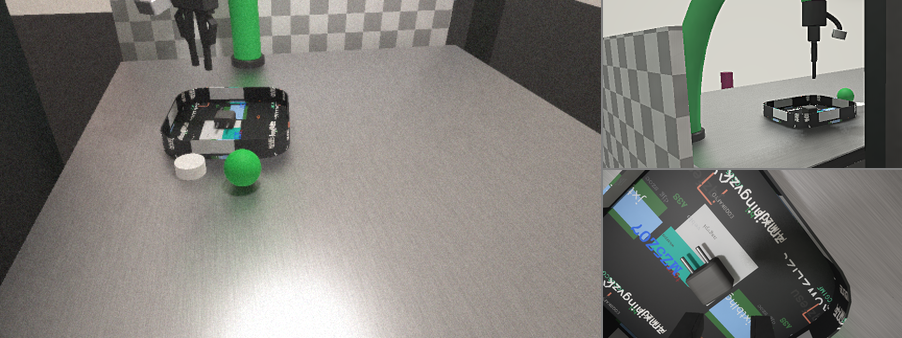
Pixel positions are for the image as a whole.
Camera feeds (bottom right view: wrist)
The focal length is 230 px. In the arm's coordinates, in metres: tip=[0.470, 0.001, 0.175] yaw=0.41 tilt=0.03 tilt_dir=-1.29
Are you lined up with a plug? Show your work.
Plug: at (708, 279)
Spot straight below the gripper: (738, 261)
Error right in the image ~ -0.026 m
Error up in the image ~ -0.010 m
Image right, in the arm's axes = (cos(yaw), sin(yaw)) = (cos(0.41), sin(0.41)) = (0.917, 0.399)
Image up, in the arm's axes = (-sin(yaw), cos(yaw)) = (-0.399, 0.917)
Move = error right * image right + error up * image up = -0.026 * (0.917, 0.399) + (-0.010) * (-0.399, 0.917) = (-0.020, -0.020) m
Goal = tip + move = (0.470, 0.001) + (-0.020, -0.020) = (0.450, -0.019) m
Length of the move = sqrt((-0.020)**2 + (-0.020)**2) = 0.028 m
Lined up (within 0.02 m)? 0.028 >= 0.02, so no
